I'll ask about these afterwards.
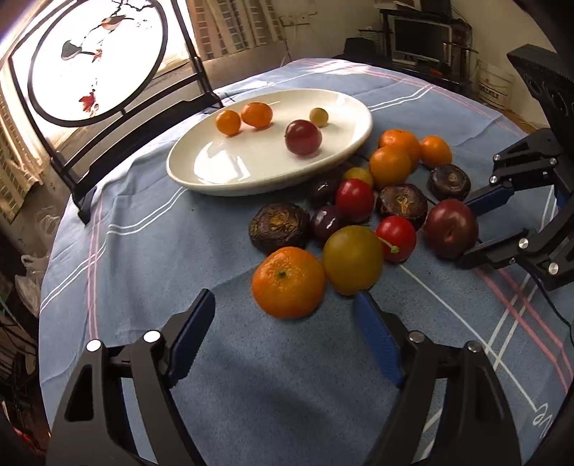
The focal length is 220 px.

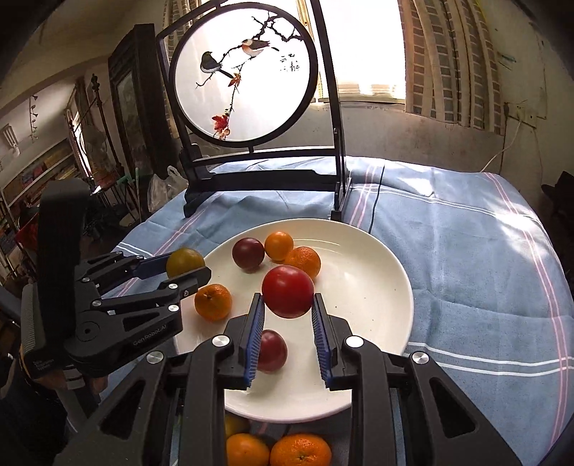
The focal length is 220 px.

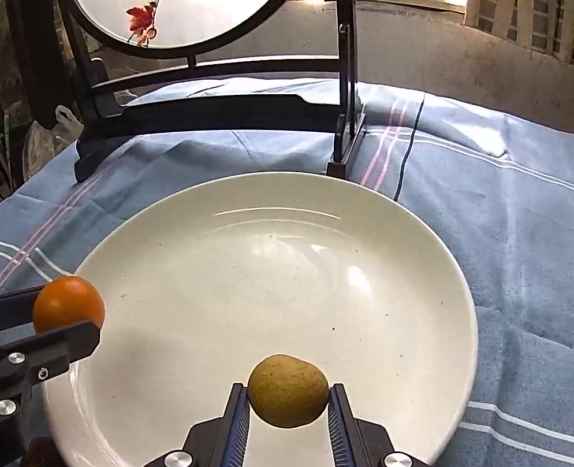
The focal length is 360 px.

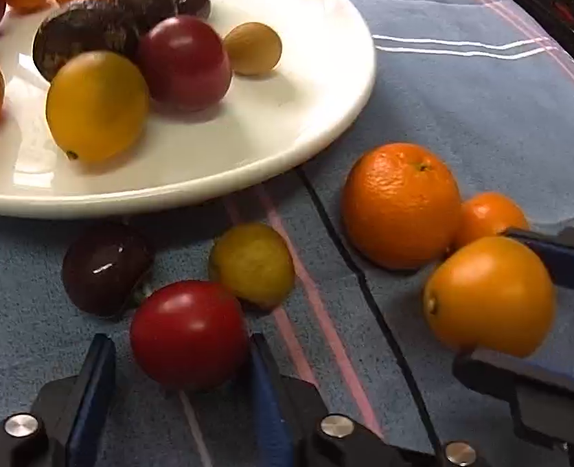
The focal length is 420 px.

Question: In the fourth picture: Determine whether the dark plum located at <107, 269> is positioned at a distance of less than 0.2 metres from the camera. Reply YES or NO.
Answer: YES.

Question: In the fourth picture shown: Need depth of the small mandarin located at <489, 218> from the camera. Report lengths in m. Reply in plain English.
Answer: The distance between the lens and the small mandarin located at <489, 218> is 0.146 metres.

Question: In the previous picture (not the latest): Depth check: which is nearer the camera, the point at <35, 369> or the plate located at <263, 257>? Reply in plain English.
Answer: Looking at the point at <35, 369> and the plate located at <263, 257>, the camera sits closer to the point at <35, 369>.

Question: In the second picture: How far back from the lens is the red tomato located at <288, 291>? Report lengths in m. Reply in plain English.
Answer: The camera is separated from the red tomato located at <288, 291> by 0.110 metres.

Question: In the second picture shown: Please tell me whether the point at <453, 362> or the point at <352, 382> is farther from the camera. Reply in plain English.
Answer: Looking at the point at <453, 362> and the point at <352, 382>, the one further back is the point at <453, 362>.

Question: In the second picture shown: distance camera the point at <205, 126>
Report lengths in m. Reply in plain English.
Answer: The point at <205, 126> sits 0.377 metres from the camera.

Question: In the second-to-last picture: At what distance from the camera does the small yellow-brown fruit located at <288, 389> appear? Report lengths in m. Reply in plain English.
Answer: Along the camera's viewing axis, the small yellow-brown fruit located at <288, 389> is 0.102 metres out.

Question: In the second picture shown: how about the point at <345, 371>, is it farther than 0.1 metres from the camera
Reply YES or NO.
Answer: NO.

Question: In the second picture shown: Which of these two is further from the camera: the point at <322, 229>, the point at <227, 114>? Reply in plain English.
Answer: Checking the point at <322, 229> against the point at <227, 114>, the farther from the camera turns out to be the point at <227, 114>.

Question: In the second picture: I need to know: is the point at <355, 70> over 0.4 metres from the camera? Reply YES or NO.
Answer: YES.

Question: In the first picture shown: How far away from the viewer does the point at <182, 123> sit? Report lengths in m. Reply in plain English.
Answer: Measured from the camera, the point at <182, 123> is 0.429 metres away.

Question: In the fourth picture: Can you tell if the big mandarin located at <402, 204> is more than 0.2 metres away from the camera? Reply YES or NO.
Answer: NO.

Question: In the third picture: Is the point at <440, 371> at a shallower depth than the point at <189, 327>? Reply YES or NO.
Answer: YES.

